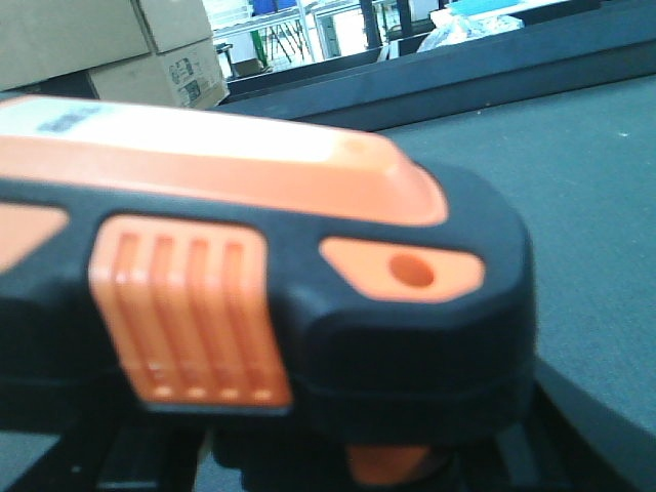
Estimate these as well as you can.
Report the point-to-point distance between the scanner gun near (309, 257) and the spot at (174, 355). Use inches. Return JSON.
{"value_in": 0.8}
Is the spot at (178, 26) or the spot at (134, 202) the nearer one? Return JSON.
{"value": "spot at (134, 202)"}
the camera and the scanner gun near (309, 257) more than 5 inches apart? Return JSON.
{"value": false}
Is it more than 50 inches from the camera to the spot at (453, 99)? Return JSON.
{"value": false}
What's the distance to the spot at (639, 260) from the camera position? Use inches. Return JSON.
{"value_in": 12.2}
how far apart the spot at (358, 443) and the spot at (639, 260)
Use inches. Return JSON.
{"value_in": 12.1}
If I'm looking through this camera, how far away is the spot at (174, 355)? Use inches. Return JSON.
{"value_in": 2.5}
